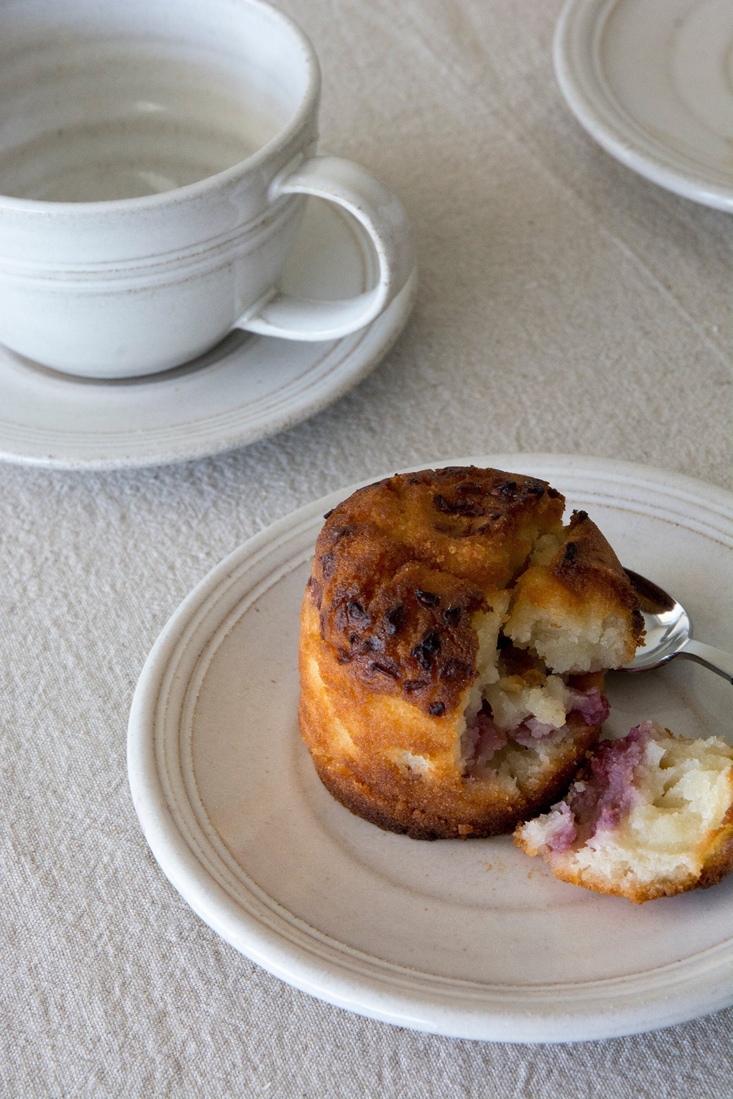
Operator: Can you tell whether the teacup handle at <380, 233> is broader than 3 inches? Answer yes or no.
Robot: no
